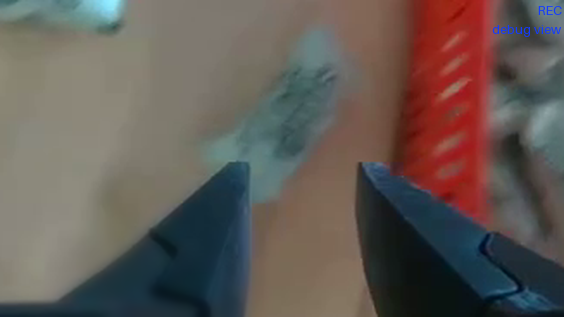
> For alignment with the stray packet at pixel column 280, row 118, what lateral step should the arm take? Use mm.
Estimate: 6 mm to the left.
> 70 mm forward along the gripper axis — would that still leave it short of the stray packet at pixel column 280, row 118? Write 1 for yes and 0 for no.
0
